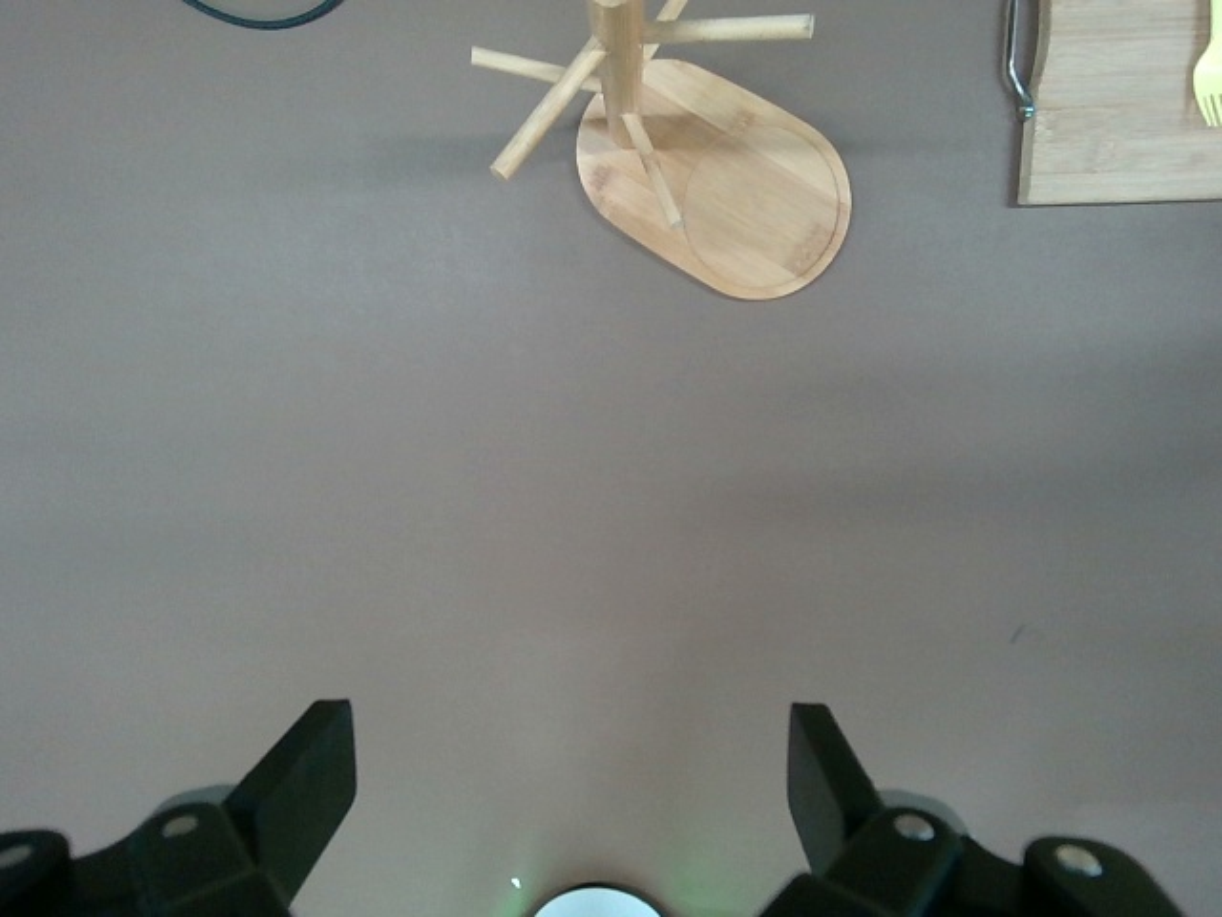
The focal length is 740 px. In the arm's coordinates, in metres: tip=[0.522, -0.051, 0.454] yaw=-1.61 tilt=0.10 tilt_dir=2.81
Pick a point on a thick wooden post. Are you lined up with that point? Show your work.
Thick wooden post: at (625, 67)
Spot straight below the gripper: (619, 441)
Gap right in the image ≈ 0.011 m
Gap up in the image ≈ 0.219 m
Image right, in the arm's axes = (cos(yaw), sin(yaw)) = (cos(-1.61), sin(-1.61)) = (-0.039, -0.999)
Image up, in the arm's axes = (-sin(yaw), cos(yaw)) = (0.999, -0.039)
Move = gap right × image right + gap up × image up = 0.011 × (-0.039, -0.999) + 0.219 × (0.999, -0.039) = (0.218, -0.020) m
Target = tip + move = (0.522, -0.051) + (0.218, -0.020) = (0.740, -0.071) m
Length of the move = √(0.218² + (-0.020)²) = 0.219 m
Lined up (within 0.02 m)? 0.219 ≥ 0.02, so no
